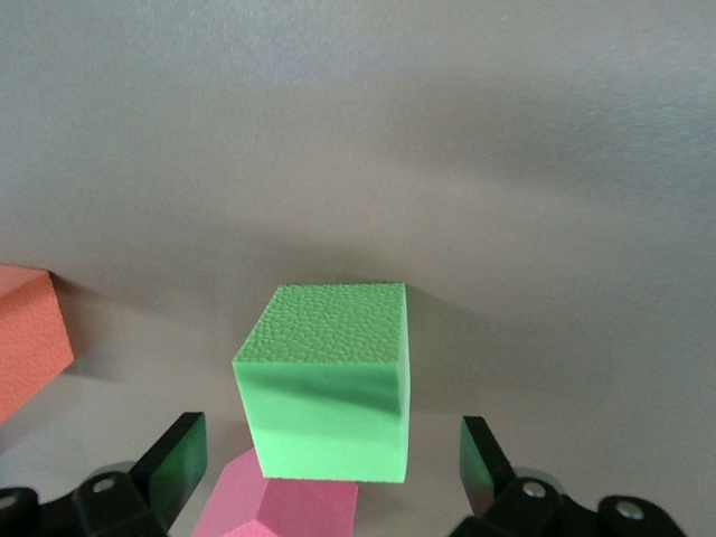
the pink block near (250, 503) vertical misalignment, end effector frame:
Down: 6 cm
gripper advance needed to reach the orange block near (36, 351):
6 cm
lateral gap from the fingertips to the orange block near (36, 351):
Left: 16 cm
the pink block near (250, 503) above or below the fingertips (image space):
Below
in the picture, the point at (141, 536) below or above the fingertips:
Below
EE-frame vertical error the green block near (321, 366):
Up: 3 cm
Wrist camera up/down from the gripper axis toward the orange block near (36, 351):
Up
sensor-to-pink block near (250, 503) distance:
21 cm
